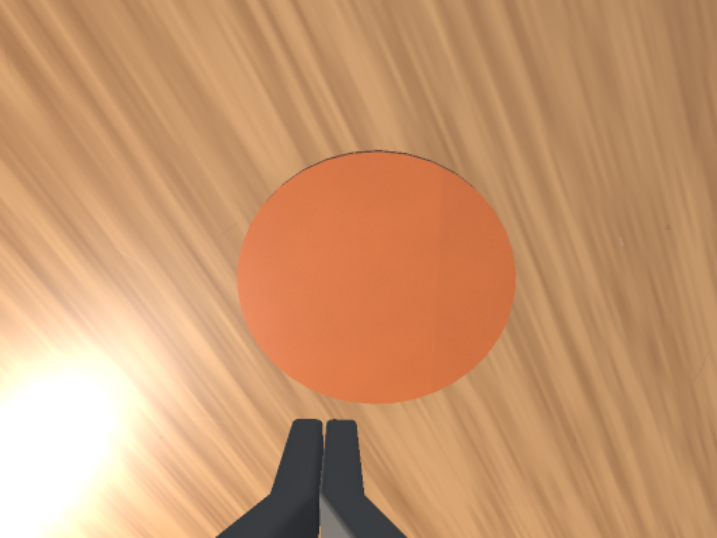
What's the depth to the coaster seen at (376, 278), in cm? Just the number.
17
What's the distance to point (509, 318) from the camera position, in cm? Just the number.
18
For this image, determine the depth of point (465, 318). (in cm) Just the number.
17
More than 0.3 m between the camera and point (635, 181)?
Nope.
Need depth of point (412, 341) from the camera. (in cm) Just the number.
18
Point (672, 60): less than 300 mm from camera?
Yep.
